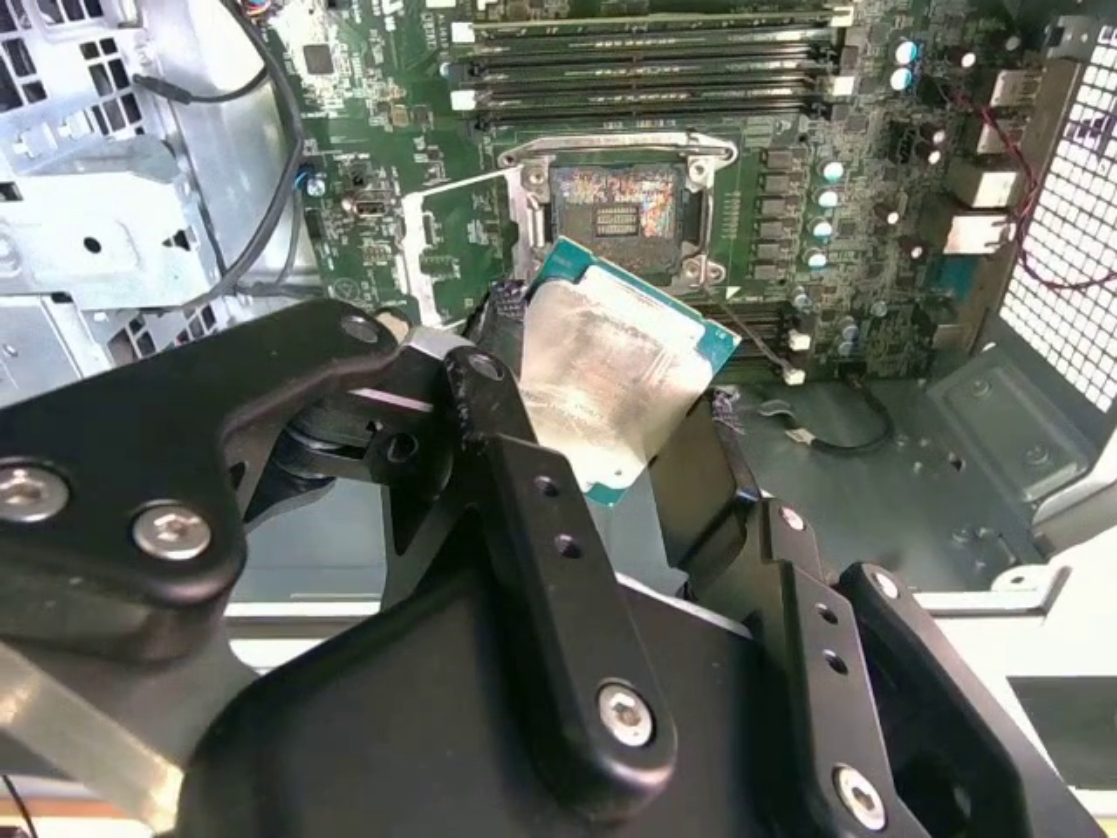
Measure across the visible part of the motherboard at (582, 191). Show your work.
Physical size ≈ 29.9 cm
Opposite edges: (306, 191), (1016, 191)
Apparent size = 1016 - 306 = 710 px
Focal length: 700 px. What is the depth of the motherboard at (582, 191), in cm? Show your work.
Distance = focal length × physical size / apparent size = 700 × 29.9 / 710 = 29.5 cm
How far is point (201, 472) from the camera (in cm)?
6.8
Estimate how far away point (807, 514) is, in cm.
29.3
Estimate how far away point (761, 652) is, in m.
0.089
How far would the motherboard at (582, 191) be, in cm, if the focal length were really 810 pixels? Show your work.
Distance = focal length × physical size / apparent size = 810 × 29.9 / 710 = 34.1 cm
